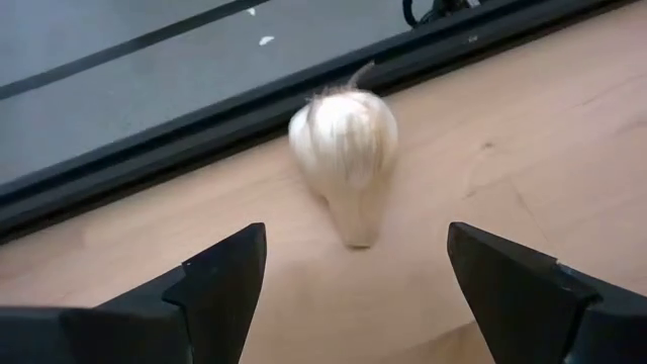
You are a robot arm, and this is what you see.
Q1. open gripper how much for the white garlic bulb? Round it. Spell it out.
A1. Four centimetres.

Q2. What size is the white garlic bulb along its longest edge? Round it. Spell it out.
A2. Six centimetres.

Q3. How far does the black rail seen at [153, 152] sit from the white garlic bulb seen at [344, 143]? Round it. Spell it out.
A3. Nine centimetres.

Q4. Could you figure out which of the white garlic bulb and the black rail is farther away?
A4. The black rail.

